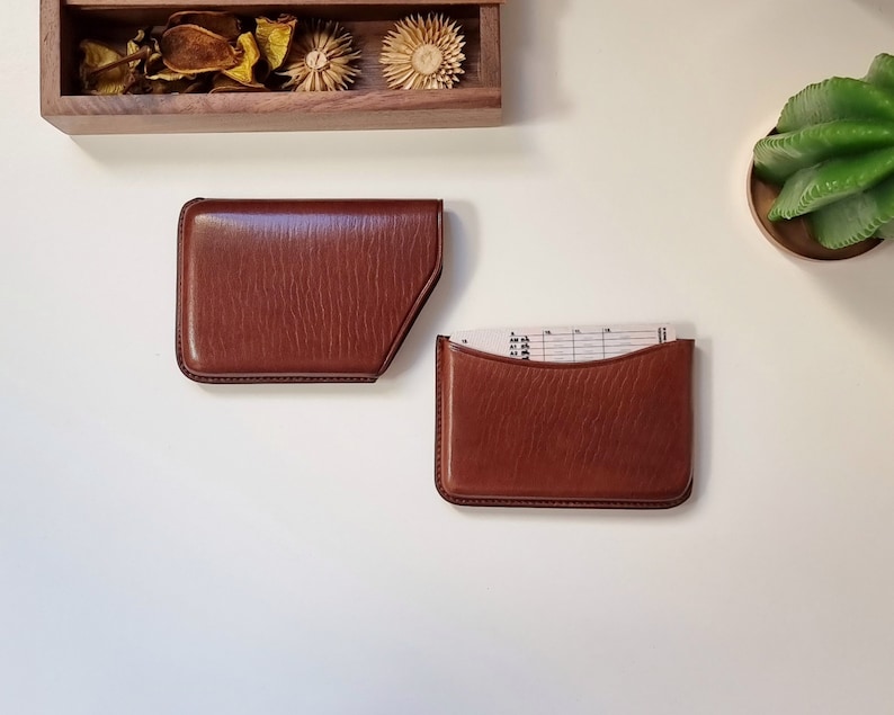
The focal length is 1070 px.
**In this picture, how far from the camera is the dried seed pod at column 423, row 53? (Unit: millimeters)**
392 mm

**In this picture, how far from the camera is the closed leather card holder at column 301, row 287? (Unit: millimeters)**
400 mm

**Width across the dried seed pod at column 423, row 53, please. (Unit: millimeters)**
31 mm

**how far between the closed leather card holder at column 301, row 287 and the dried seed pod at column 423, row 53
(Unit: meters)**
0.097 m

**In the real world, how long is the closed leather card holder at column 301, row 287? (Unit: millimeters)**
100 mm

